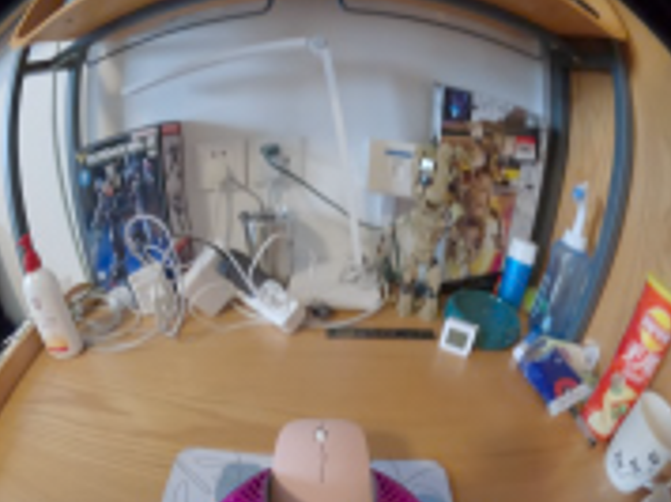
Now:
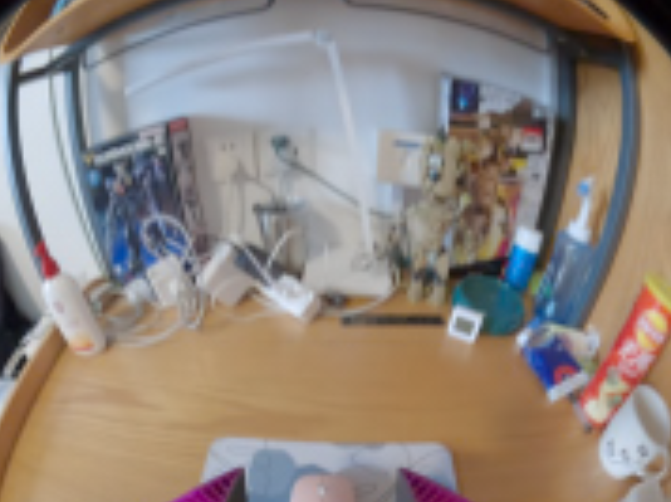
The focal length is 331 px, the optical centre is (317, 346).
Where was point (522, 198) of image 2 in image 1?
[515, 209]
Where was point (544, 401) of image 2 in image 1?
[545, 416]
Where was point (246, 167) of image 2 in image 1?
[236, 175]
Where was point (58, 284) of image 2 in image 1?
[38, 280]
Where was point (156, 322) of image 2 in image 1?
[134, 328]
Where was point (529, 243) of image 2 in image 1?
[524, 254]
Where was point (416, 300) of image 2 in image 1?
[406, 314]
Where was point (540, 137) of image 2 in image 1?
[533, 147]
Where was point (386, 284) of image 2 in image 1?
[374, 298]
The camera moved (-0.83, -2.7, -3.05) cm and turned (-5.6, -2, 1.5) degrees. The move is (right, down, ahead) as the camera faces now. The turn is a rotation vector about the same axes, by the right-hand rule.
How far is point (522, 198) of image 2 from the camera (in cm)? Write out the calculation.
Same point in image 1: (515, 209)
Lens distortion: too large to triangulate
Estimated depth ≈ 43.6 cm
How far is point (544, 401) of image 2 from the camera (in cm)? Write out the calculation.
Same point in image 1: (545, 416)
Lens distortion: too large to triangulate
Estimated depth ≈ 36.3 cm
